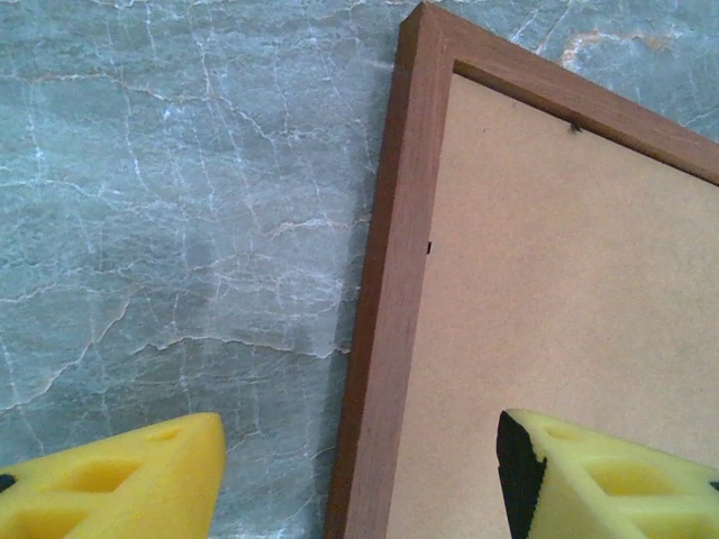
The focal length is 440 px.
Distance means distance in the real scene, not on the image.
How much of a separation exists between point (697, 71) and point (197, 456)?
292 mm

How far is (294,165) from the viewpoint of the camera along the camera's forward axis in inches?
5.59

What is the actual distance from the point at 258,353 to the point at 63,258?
5.9cm

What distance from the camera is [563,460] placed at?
6.8 centimetres

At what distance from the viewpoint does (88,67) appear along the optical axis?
119 millimetres

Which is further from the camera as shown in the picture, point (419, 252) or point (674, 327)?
point (674, 327)

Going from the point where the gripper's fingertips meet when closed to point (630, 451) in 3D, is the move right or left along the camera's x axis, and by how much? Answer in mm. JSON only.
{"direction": "right", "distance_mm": 43}

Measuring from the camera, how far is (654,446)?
208 millimetres

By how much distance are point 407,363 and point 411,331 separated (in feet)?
0.034

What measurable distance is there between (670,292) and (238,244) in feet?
0.669

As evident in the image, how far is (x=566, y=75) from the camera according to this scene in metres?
0.175

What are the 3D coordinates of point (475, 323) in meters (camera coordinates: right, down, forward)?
(0.046, 0.020, 0.166)

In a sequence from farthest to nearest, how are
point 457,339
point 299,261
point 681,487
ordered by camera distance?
1. point 457,339
2. point 299,261
3. point 681,487

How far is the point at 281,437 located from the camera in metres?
0.140

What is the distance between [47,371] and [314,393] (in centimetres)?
7.5

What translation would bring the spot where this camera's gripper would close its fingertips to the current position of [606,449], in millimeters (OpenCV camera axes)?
(40, -5, -22)

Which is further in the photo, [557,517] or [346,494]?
[346,494]

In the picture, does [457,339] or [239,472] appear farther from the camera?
[457,339]

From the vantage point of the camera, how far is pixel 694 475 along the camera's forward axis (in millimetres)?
63

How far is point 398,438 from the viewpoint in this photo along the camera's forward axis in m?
0.142

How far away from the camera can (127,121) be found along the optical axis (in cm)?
12.2

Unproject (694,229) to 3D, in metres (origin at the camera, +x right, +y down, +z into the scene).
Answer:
(0.171, -0.020, 0.219)

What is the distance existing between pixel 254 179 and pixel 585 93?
0.140 metres

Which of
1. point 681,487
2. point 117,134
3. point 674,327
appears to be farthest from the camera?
point 674,327

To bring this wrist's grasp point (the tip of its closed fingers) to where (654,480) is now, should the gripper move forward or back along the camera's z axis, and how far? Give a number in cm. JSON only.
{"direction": "back", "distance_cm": 2.8}

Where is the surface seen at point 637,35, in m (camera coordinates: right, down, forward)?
(0.136, -0.113, 0.211)

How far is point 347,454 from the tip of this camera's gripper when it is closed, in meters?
0.052
